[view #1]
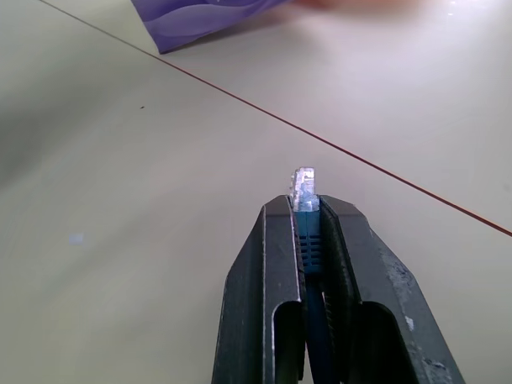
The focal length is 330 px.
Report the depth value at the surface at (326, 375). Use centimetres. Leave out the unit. 6.3
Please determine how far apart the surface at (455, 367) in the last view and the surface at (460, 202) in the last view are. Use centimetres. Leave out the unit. 9.0
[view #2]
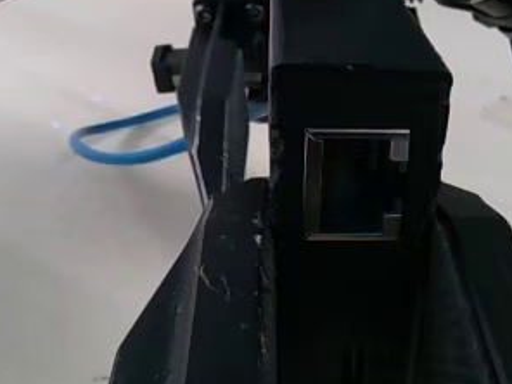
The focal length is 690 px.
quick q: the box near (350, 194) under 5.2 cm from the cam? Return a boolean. false
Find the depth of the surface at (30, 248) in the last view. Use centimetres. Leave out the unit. 27.2
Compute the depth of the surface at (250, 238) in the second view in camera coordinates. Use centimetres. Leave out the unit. 7.9
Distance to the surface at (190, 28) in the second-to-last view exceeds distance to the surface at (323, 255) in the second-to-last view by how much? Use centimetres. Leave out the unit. 13.5
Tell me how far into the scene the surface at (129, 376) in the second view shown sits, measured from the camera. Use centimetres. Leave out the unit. 6.5
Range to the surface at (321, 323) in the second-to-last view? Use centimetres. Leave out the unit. 6.9
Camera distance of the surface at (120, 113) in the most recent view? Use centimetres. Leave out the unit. 36.0
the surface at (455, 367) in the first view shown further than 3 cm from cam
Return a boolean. true
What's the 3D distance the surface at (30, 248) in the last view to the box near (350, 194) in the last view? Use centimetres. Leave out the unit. 21.7
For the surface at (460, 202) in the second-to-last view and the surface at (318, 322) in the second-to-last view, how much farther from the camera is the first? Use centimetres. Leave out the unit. 5.6
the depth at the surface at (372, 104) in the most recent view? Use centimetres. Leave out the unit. 7.7
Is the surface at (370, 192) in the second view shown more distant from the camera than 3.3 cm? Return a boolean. true
